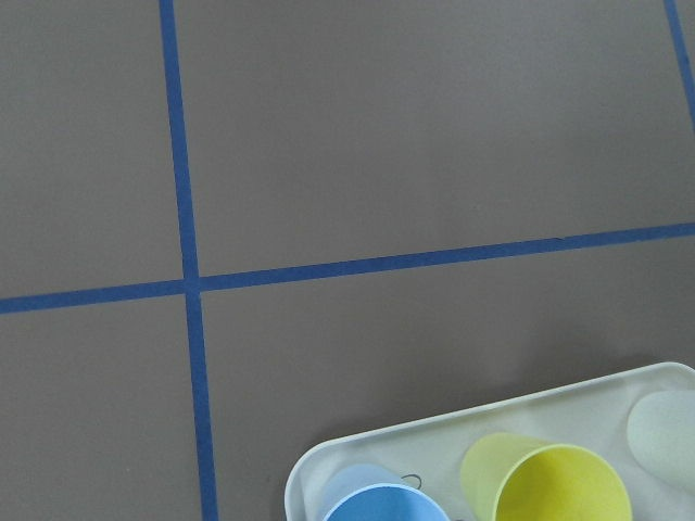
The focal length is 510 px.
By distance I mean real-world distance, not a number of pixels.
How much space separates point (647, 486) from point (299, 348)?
0.866ft

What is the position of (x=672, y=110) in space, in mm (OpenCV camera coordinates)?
(257, -122, 398)

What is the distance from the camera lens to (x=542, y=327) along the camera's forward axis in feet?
1.185

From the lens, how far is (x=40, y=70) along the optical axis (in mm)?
343

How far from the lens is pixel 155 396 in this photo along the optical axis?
0.324 metres

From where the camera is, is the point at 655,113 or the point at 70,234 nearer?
the point at 70,234

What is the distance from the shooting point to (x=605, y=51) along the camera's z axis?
398mm

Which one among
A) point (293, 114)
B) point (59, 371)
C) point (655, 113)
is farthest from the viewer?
point (655, 113)

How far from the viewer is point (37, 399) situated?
0.315 metres

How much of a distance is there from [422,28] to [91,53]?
0.783ft

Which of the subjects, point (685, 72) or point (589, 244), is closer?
point (589, 244)

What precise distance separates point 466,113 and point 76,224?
284 millimetres

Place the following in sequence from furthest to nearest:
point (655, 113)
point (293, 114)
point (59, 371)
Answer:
point (655, 113) → point (293, 114) → point (59, 371)

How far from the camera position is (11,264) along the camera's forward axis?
1.062ft

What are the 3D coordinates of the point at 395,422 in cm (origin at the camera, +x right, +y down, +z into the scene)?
(3.2, 10.7, 34.0)

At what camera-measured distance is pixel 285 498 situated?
314 mm

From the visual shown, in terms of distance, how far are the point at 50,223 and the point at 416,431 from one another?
0.278 m

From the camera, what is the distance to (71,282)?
1.072 ft

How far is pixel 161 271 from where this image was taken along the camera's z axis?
33.5 cm

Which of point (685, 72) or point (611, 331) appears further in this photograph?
point (685, 72)

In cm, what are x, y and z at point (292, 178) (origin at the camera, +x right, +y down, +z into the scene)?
(-3.9, -6.0, 35.4)

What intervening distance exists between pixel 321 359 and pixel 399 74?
21.5cm

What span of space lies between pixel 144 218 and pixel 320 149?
129 millimetres
